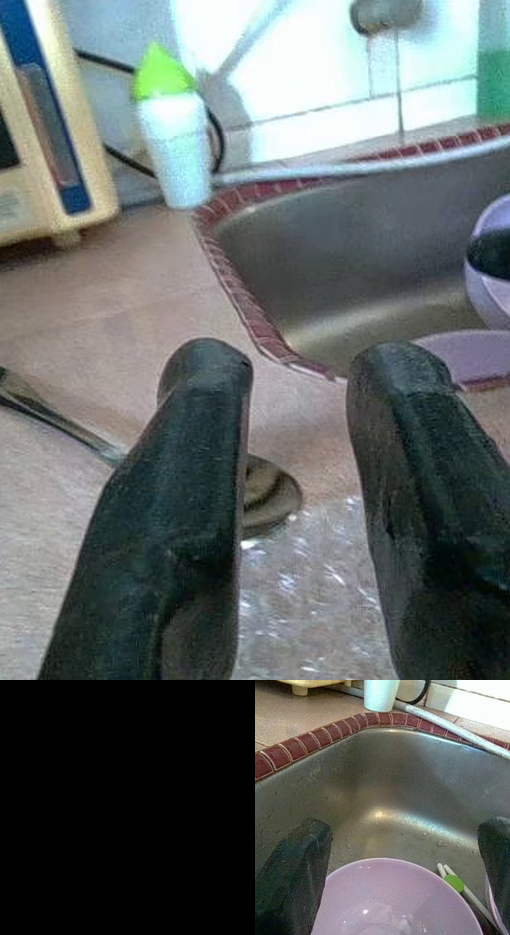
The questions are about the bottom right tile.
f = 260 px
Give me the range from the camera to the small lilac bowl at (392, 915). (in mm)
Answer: 226 mm
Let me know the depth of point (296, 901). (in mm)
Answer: 63 mm
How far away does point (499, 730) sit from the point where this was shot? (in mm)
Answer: 357 mm
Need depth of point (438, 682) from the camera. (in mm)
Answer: 373 mm
